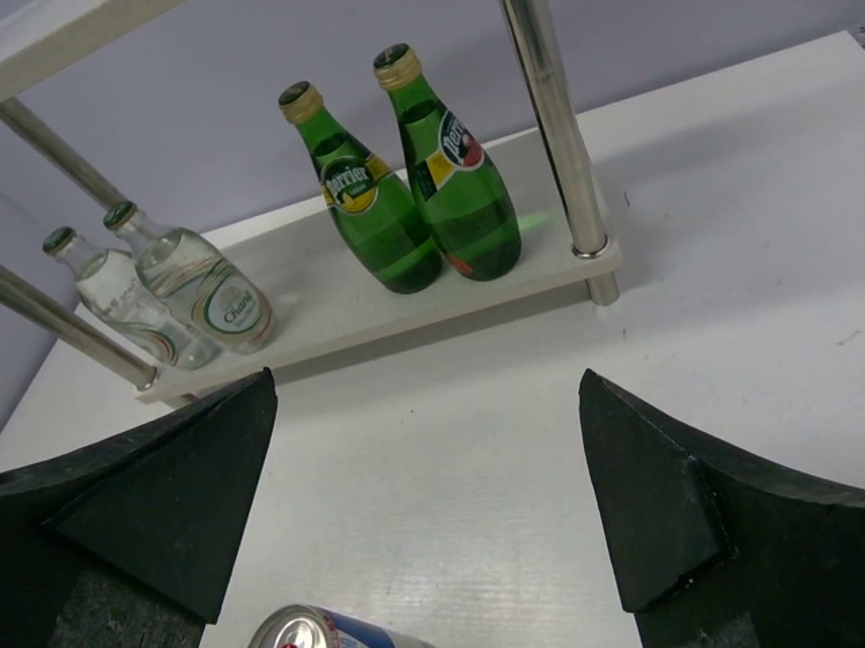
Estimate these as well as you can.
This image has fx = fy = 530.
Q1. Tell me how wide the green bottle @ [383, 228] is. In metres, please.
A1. 0.053 metres

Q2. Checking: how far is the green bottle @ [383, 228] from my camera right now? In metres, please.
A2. 0.410 metres

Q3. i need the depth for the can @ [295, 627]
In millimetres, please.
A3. 261 millimetres

